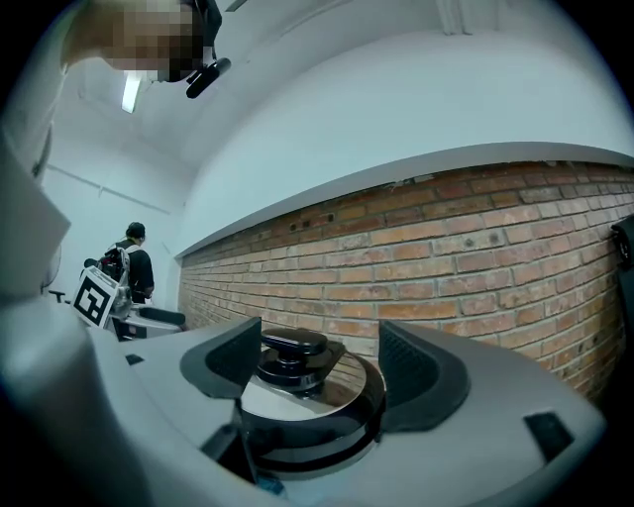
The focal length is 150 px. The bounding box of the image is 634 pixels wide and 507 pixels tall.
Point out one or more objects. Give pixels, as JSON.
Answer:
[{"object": "lid", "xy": [297, 395]}]

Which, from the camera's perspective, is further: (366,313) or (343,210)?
(343,210)

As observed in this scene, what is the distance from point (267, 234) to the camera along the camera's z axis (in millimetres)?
757

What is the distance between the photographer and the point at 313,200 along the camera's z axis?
21.58 inches

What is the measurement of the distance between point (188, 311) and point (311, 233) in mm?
1782

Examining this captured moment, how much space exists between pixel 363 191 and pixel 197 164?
301.2 cm

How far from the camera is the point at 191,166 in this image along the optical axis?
1999 mm

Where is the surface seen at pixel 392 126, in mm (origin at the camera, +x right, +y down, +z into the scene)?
(218, -367, 341)

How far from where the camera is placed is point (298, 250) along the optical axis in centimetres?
62.3

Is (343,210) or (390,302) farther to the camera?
(343,210)

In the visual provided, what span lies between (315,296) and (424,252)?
0.386 meters

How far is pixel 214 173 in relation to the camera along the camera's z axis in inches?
44.86

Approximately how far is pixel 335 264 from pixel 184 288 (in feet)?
6.908

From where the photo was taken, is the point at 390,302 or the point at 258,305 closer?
the point at 390,302

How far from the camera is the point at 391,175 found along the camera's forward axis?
399mm

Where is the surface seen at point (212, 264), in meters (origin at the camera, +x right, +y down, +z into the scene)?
(-0.889, 0.121, 1.097)

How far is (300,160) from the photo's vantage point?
0.512 m

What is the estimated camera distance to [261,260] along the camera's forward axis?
0.742 meters
